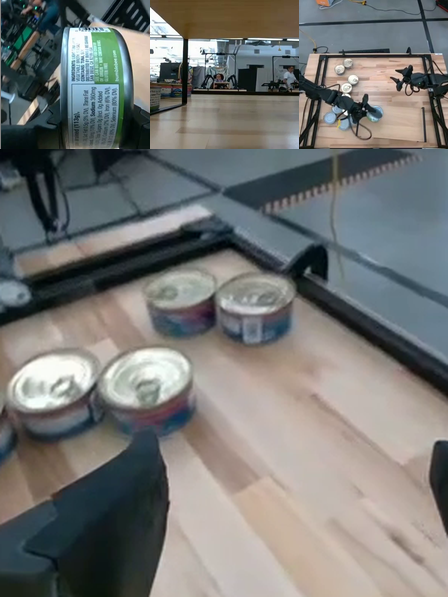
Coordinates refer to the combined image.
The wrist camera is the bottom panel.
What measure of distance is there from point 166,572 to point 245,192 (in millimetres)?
3163

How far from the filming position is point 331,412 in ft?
1.487

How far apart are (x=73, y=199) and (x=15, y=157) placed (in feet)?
8.630

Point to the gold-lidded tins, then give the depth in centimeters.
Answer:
(147, 386), 44.6 centimeters

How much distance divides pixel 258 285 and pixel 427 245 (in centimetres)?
224.3

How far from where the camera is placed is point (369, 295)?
2.165m

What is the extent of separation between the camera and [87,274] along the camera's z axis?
68.5 centimetres

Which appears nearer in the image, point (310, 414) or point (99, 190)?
point (310, 414)

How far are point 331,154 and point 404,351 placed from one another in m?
3.627

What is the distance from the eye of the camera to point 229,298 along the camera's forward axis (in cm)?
54.0

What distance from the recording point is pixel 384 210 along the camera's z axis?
9.313 feet

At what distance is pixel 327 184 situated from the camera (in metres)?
3.213

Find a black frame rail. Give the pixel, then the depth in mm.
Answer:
[421, 368], 472 mm

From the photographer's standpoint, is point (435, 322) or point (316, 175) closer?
point (435, 322)

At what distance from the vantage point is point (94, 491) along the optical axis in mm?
81

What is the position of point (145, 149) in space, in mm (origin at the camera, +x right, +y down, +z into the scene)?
(-633, -1816, 4053)

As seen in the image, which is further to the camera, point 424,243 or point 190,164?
point 190,164

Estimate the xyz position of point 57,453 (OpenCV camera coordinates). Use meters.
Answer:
(-0.146, 0.071, 0.447)

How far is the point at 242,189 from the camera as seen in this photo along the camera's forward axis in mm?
3245
